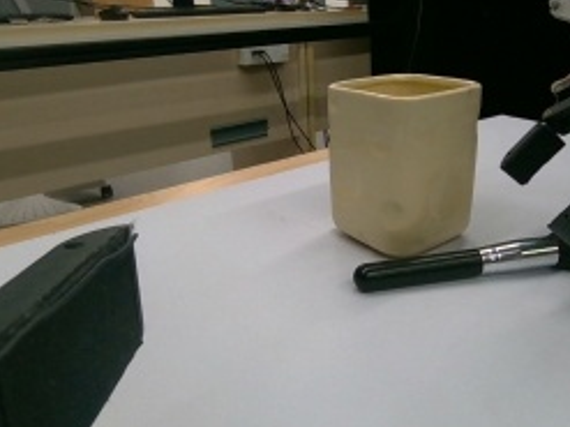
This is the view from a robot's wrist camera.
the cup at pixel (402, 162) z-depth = 29.9 cm
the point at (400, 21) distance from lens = 144.3 cm
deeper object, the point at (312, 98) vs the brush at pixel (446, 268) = The point at (312, 98)
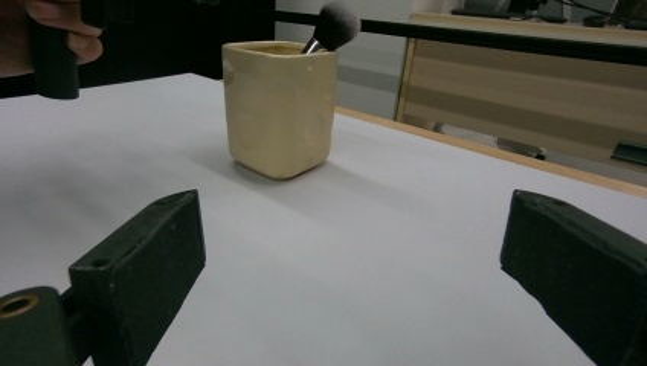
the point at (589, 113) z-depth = 114.3 cm
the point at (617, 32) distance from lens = 101.5 cm
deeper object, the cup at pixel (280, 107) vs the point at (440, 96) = The point at (440, 96)
